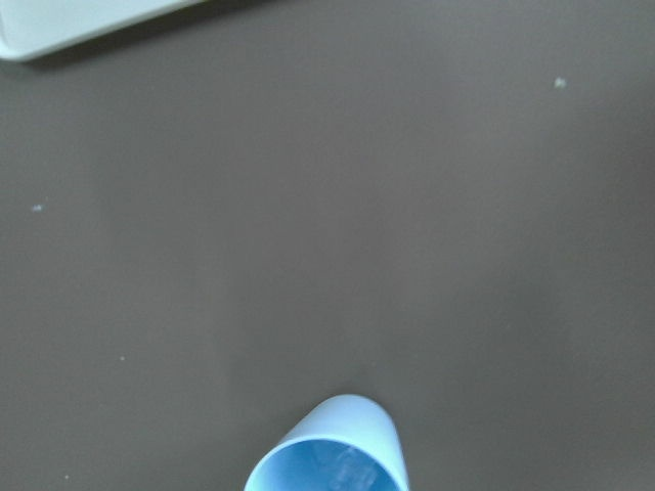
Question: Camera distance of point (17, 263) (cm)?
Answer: 32.1 cm

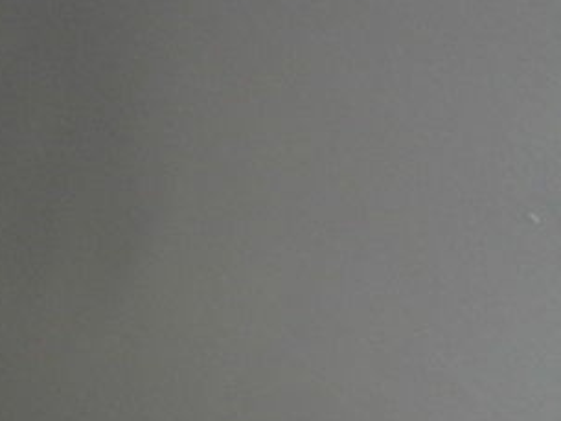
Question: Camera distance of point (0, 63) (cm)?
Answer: 28.0 cm

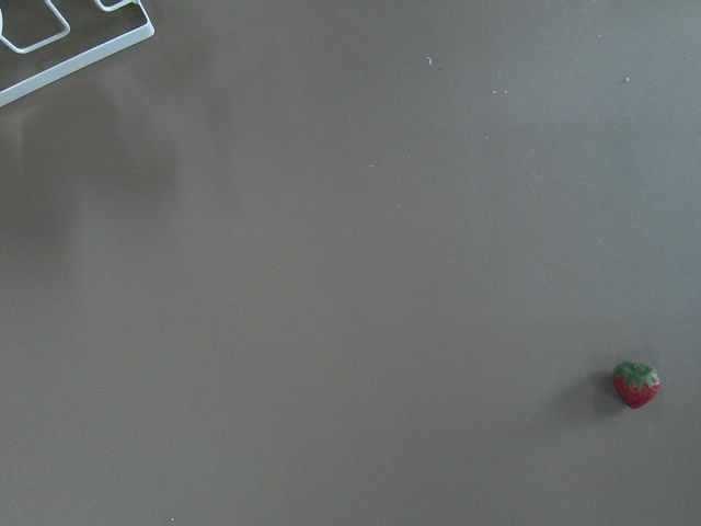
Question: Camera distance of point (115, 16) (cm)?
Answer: 40.5 cm

